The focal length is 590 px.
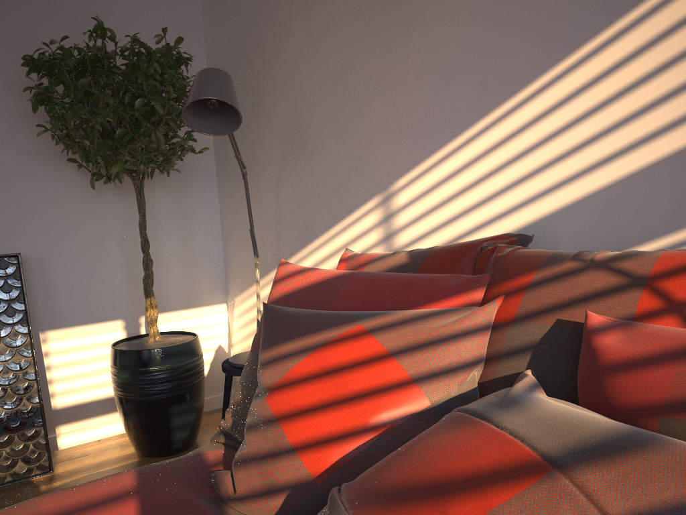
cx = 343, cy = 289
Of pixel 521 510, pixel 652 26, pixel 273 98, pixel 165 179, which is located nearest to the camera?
pixel 521 510

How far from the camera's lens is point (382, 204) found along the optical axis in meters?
2.25

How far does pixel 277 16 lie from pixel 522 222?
1.61 m

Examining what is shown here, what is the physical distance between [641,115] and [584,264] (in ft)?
1.41

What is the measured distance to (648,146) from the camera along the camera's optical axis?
4.65 ft

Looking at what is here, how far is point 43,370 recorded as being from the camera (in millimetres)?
2957

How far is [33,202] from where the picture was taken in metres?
2.87

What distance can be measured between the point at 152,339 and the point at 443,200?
64.7 inches

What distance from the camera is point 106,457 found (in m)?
2.88

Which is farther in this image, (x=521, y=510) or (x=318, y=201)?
(x=318, y=201)

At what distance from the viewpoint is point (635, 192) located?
4.78ft

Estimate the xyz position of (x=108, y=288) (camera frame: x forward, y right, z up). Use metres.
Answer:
(3.11, -1.23, 0.01)

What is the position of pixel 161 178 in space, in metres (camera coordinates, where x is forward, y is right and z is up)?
(3.23, -0.99, 0.61)

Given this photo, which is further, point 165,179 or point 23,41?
point 165,179

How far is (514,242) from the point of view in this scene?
163 cm

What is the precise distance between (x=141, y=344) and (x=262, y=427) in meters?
1.76

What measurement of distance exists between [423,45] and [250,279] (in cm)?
166

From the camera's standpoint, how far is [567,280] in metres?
1.28

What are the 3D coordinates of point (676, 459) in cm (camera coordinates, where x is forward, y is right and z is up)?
(67, 38, -19)

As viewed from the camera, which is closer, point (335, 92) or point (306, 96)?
point (335, 92)

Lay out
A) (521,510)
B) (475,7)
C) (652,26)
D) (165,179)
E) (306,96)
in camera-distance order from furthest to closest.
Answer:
(165,179) > (306,96) > (475,7) > (652,26) > (521,510)

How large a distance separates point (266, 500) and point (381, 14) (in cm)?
171

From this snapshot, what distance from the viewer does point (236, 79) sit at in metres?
3.07
